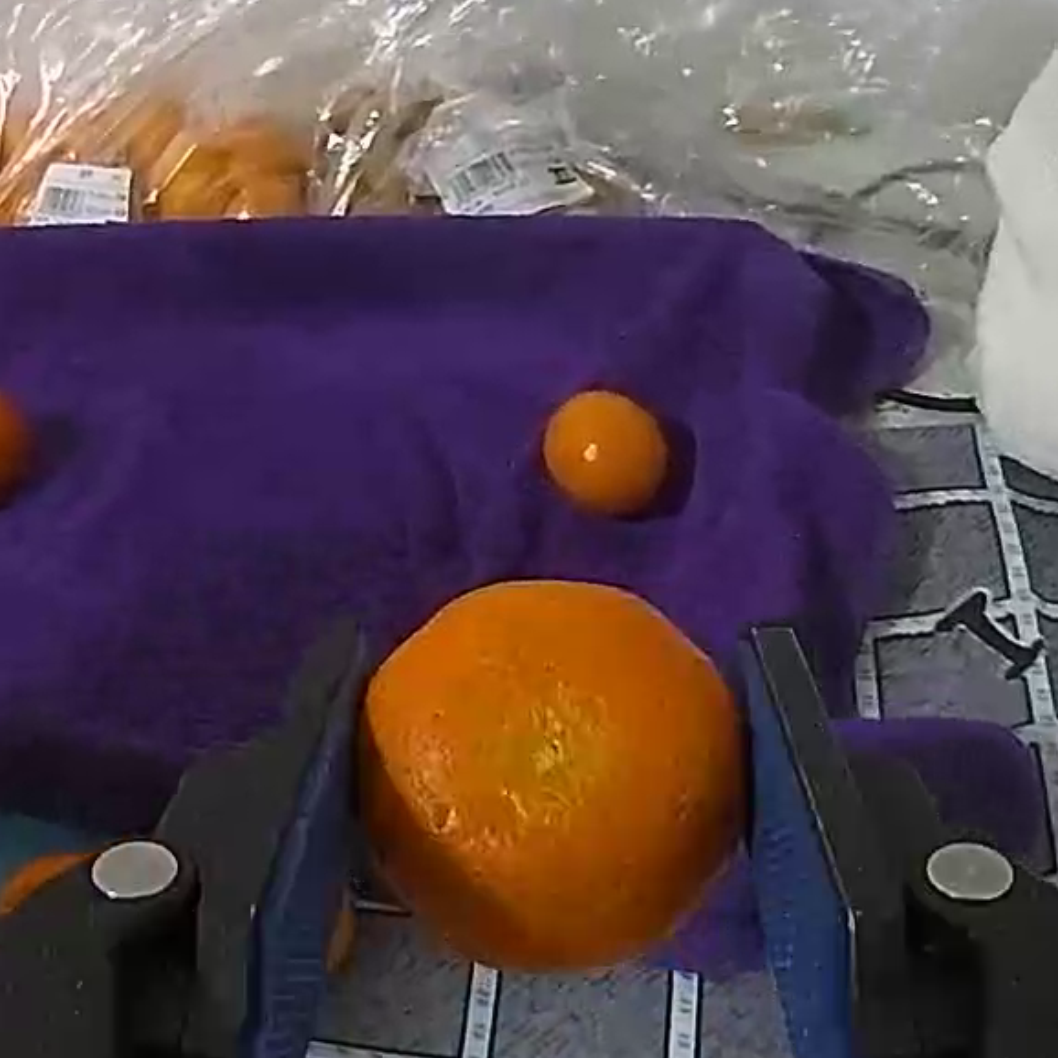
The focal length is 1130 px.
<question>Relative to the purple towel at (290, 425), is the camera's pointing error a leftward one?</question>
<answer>no</answer>
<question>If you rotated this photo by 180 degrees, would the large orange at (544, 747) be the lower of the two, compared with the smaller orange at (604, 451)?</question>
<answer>no</answer>
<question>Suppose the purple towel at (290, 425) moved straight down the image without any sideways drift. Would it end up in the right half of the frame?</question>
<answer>no</answer>
